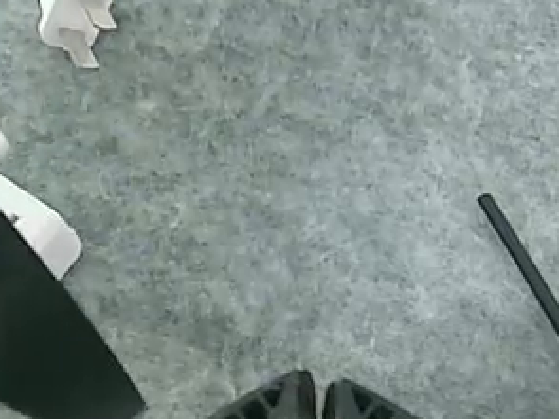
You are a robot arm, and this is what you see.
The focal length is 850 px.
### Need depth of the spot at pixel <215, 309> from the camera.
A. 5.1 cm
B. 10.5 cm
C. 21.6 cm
C. 21.6 cm

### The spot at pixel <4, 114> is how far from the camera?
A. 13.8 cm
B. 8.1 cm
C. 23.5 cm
C. 23.5 cm

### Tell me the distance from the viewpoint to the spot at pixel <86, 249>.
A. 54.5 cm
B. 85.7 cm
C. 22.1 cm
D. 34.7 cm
C. 22.1 cm

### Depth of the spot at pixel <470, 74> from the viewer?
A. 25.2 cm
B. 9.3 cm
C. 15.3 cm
A. 25.2 cm

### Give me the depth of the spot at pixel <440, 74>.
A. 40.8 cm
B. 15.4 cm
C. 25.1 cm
C. 25.1 cm

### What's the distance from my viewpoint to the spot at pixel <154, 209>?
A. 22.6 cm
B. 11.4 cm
A. 22.6 cm

